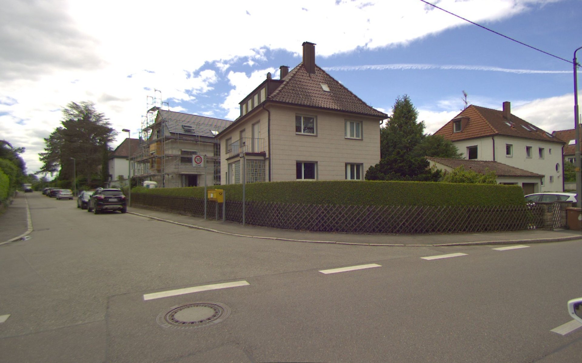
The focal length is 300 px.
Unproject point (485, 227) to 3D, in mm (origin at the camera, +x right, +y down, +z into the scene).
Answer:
(7518, 1669, 11666)

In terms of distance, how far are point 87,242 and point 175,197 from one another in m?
9.47

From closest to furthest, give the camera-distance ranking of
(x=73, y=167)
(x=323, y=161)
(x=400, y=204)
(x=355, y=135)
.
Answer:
(x=400, y=204)
(x=323, y=161)
(x=355, y=135)
(x=73, y=167)

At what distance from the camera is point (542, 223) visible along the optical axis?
1231cm

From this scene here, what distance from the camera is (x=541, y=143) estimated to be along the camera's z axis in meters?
32.8

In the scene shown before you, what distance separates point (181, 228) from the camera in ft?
39.6

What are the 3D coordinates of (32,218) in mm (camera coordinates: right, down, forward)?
(-14355, 1827, 16463)

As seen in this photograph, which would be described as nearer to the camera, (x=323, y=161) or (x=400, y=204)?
(x=400, y=204)

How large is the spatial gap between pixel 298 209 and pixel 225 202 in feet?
14.3

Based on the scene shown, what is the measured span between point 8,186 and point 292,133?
2491 cm

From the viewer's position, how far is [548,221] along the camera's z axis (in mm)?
12539

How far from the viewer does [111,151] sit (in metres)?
60.5

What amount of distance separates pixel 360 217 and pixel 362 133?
11.5m

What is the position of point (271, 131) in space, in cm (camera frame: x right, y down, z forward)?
(-130, -297, 1760)

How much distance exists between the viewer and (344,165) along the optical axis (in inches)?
802

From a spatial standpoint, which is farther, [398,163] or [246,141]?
[246,141]

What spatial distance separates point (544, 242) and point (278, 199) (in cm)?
897

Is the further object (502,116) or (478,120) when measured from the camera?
(502,116)

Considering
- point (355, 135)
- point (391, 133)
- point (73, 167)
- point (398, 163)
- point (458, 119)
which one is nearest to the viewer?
point (398, 163)

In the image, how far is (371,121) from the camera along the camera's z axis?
69.6 ft

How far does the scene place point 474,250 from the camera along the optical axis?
791cm

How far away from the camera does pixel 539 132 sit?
3354cm

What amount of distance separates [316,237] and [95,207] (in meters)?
16.9
